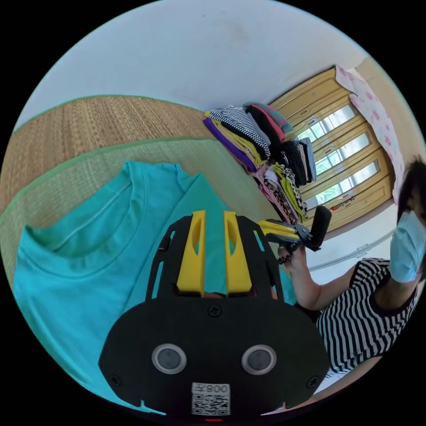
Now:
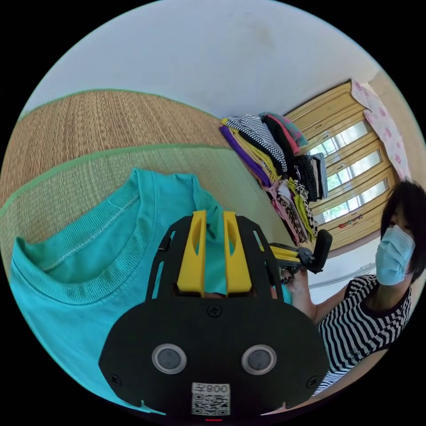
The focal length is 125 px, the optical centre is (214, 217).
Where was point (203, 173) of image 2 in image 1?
[187, 162]
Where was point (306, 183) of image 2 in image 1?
[294, 167]
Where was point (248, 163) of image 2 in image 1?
[232, 151]
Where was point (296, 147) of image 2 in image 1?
[282, 134]
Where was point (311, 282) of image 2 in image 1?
[310, 265]
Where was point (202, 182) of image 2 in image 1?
[187, 170]
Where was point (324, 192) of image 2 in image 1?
[313, 176]
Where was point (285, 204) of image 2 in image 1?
[273, 188]
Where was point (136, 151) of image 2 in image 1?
[126, 147]
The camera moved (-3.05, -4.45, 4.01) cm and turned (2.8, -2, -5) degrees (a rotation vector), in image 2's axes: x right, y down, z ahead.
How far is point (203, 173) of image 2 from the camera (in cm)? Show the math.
Match in image 1: (187, 162)
Lens distortion: too large to triangulate
Depth ≈ 42.5 cm
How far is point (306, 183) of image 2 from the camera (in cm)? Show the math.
Match in image 1: (294, 167)
Lens distortion: too large to triangulate
Depth ≈ 122.0 cm
